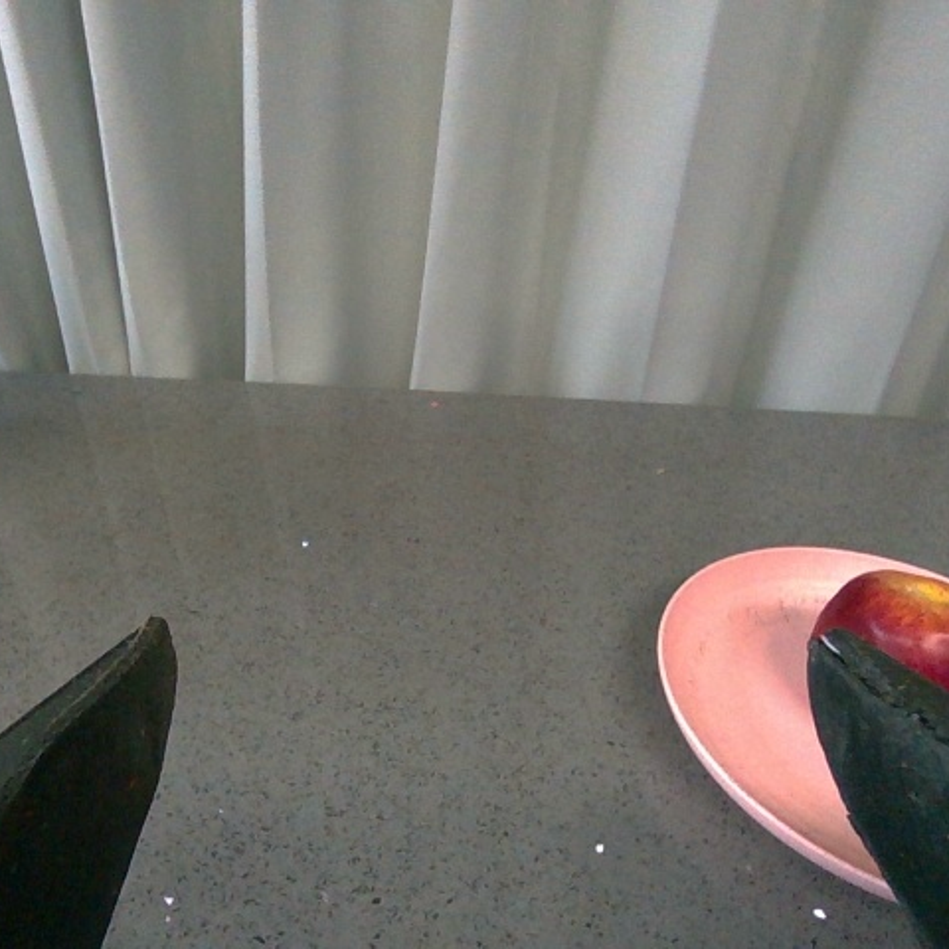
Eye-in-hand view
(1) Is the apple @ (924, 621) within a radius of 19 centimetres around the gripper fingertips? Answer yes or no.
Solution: no
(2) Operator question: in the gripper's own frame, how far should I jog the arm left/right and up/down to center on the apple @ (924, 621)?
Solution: right: 22.5 centimetres, down: 16.2 centimetres
